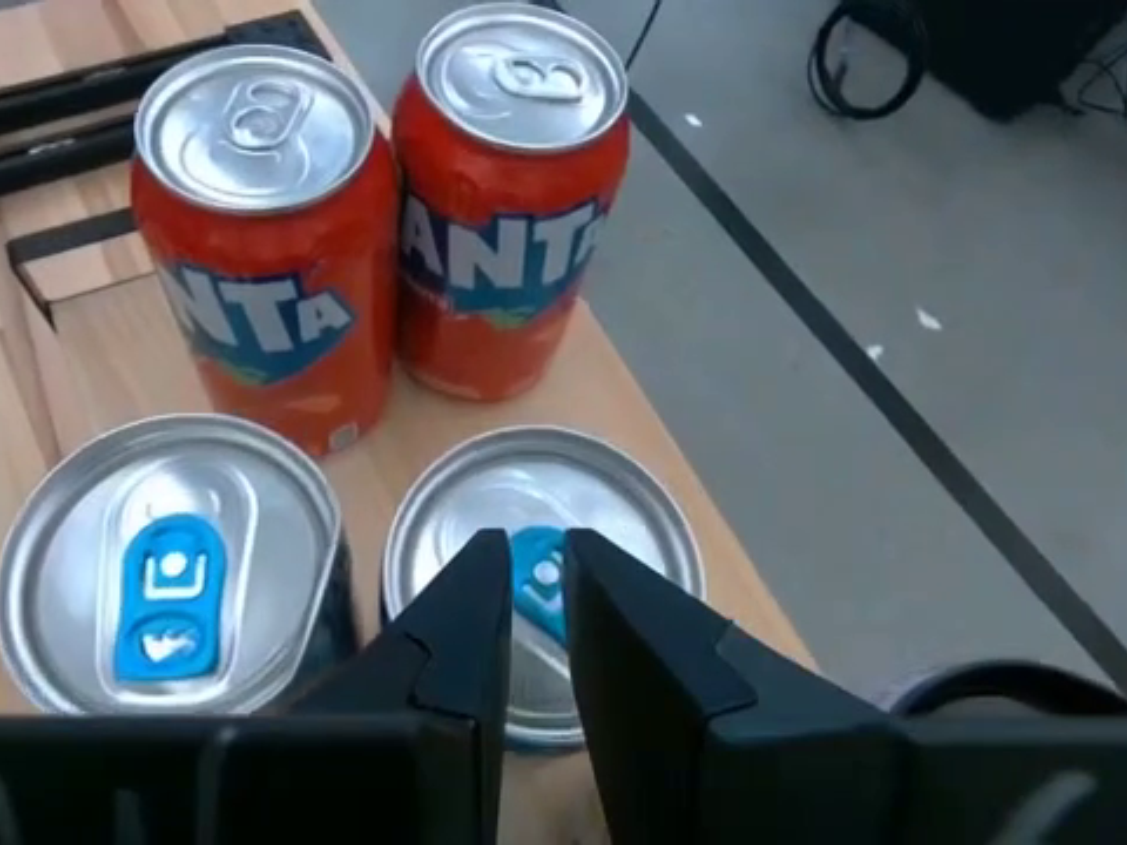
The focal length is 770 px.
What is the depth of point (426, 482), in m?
0.129
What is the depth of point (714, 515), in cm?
27.7
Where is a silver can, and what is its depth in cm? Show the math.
Pixel: (520, 71)
Edge pixels: (420, 43), (623, 111)
Size in the image = sqrt((623 - 420)**2 + (111 - 43)**2) = 214 px
Physical size ~ 5.5 cm
Depth = focal length * physical size / size in the image = 770 * 5.5 / 214 = 19.8 cm
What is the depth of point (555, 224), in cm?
19.8
